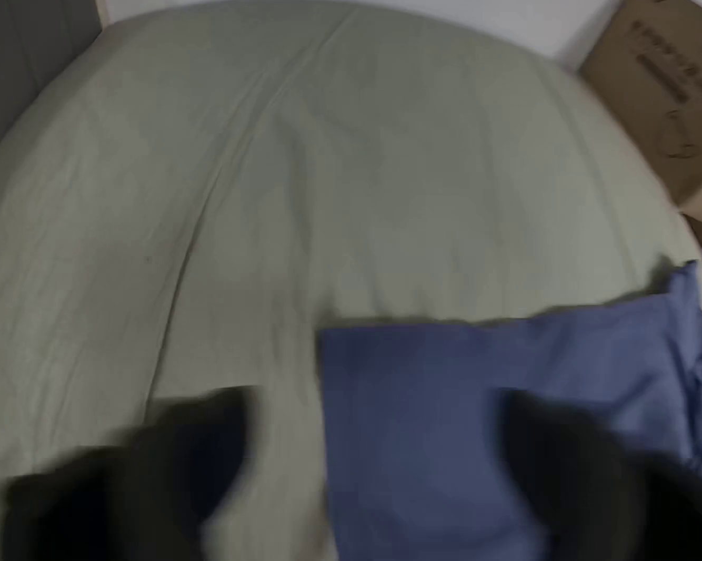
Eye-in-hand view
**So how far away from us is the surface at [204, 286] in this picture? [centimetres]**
21.5 cm

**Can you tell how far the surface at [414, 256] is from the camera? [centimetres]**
24.6 cm

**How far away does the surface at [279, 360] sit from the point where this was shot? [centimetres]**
20.1 cm

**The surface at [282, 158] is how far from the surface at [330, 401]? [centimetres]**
22.3 cm

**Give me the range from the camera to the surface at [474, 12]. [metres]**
0.547 m

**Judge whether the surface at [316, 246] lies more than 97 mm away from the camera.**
yes

